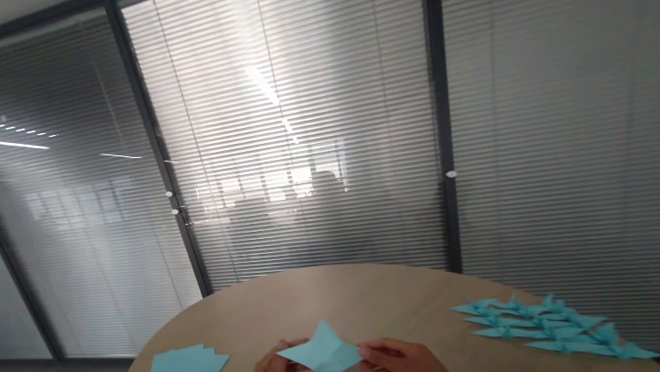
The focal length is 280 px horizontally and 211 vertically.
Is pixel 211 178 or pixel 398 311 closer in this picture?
pixel 398 311

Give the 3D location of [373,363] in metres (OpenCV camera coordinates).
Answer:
(0.060, 0.305, 0.342)

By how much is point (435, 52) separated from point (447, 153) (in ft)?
1.407

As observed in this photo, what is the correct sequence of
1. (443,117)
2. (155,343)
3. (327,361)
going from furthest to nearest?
(443,117) > (155,343) > (327,361)

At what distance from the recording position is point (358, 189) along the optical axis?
127.0 centimetres

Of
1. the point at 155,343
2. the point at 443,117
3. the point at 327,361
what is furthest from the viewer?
the point at 443,117

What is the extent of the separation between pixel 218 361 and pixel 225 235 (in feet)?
2.945

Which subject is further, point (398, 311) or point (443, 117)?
point (443, 117)

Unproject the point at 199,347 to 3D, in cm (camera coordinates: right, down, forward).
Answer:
(-25.8, 43.7, 47.1)

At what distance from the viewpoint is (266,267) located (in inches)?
48.77

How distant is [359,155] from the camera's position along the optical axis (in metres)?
1.269

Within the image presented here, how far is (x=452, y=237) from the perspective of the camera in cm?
122.8

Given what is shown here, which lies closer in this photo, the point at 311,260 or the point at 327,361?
the point at 327,361

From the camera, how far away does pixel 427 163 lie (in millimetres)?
1246

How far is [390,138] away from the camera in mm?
1273

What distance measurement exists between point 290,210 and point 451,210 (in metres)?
0.619

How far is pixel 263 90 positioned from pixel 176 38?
42.5cm

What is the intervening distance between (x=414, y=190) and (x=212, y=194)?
2.760ft

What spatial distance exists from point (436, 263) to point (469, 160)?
21.49 inches

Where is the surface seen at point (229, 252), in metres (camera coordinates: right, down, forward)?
(-0.475, 0.416, 1.252)

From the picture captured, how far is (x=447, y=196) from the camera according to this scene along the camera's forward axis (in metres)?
1.233

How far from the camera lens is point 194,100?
1.159 m

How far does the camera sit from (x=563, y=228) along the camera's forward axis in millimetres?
1288
